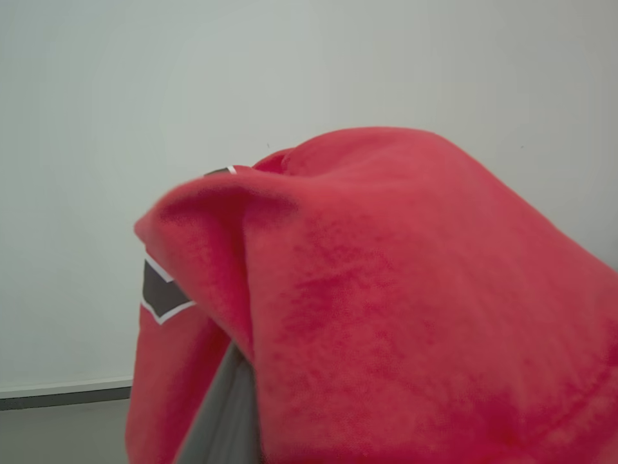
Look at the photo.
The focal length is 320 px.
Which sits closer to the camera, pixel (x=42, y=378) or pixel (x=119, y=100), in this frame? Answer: pixel (x=119, y=100)
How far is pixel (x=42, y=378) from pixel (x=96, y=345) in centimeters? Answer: 17.9
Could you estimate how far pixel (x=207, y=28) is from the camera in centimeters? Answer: 56.2
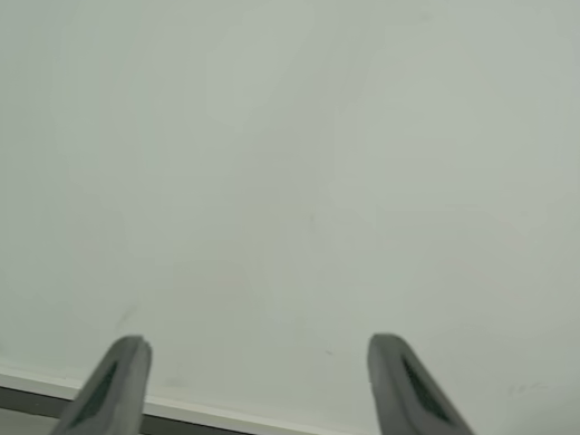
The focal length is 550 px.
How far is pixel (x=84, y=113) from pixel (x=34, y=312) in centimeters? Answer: 26.4
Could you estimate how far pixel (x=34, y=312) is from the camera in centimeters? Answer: 66.2
